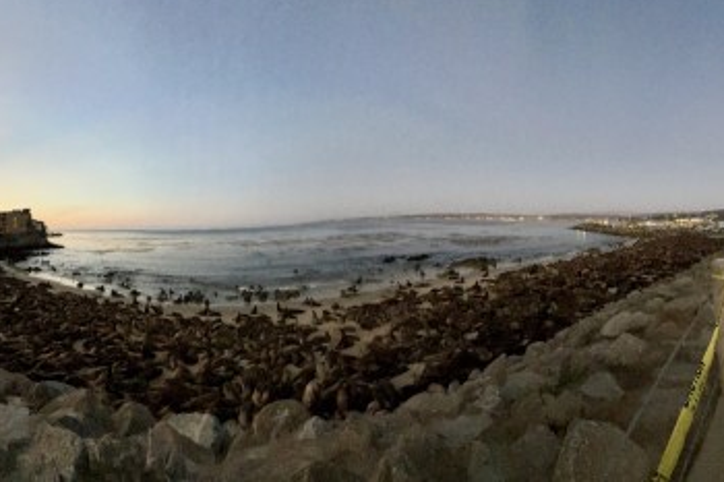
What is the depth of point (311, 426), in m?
5.959
